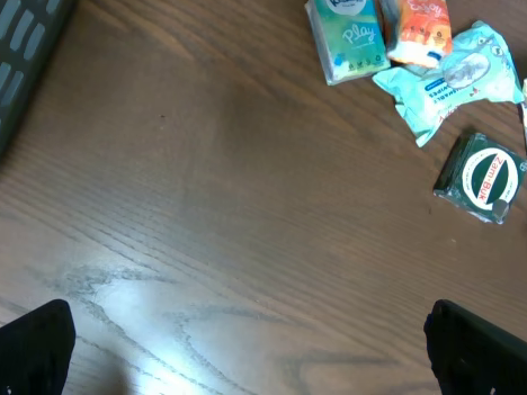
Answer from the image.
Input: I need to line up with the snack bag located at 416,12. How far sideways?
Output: 0.134 metres to the right.
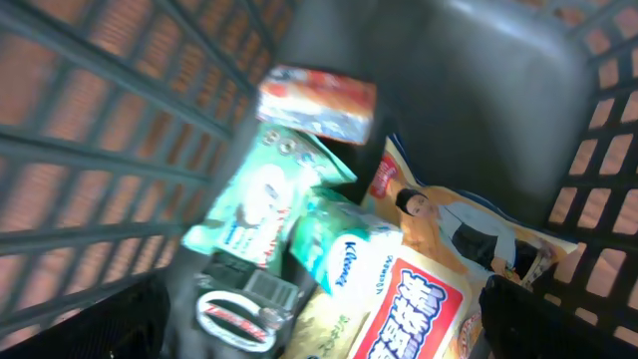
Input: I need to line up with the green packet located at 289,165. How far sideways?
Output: 0.021 metres to the left.
